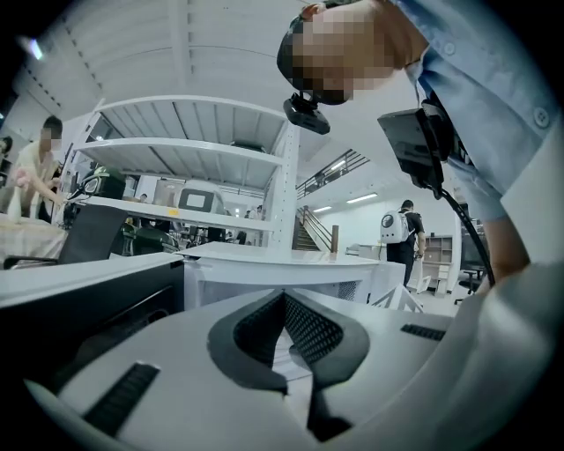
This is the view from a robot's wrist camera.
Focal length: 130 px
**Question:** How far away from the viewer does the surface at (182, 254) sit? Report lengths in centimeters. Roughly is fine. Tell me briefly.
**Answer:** Approximately 13 cm.

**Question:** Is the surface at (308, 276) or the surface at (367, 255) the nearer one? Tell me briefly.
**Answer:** I'd say the surface at (308, 276).

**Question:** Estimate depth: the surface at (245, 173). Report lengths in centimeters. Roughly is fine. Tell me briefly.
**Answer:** Approximately 102 cm.

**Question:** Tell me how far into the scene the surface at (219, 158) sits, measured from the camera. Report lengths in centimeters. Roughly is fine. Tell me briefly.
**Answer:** 82 cm or so.

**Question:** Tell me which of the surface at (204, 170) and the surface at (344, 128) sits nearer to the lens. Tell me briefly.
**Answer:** That would be the surface at (204, 170).

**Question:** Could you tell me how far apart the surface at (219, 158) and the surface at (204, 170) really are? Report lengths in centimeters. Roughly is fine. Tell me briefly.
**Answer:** I'd say 29 cm.

